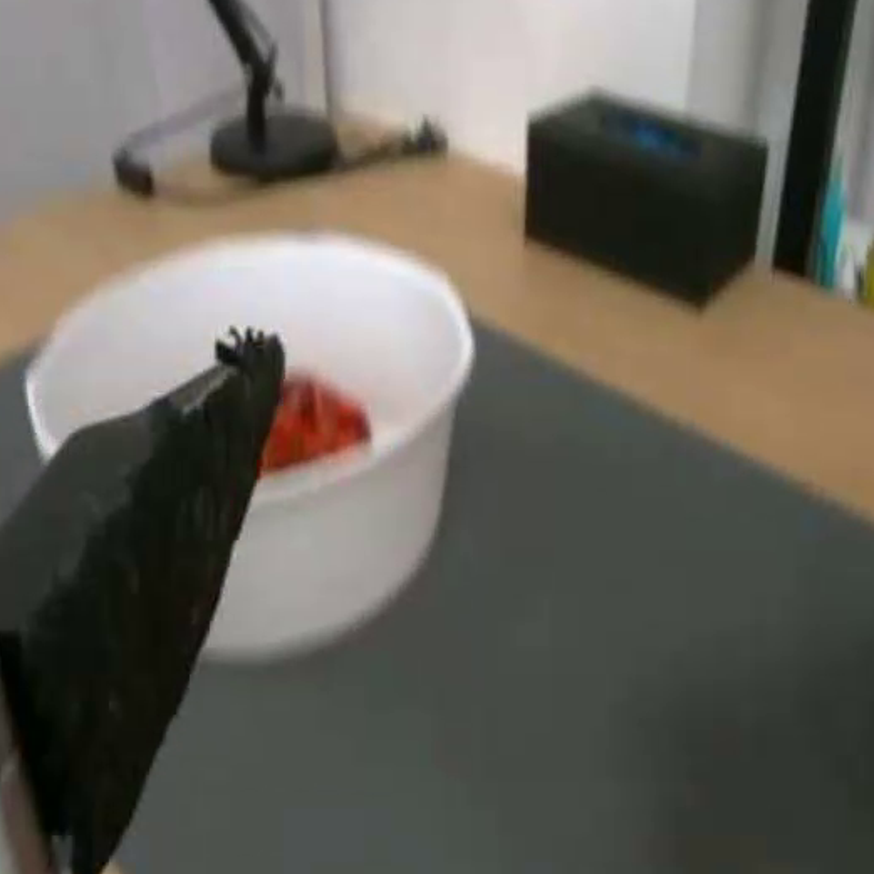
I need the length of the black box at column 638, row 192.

8.8 inches

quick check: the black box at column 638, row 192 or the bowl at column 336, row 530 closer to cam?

the bowl

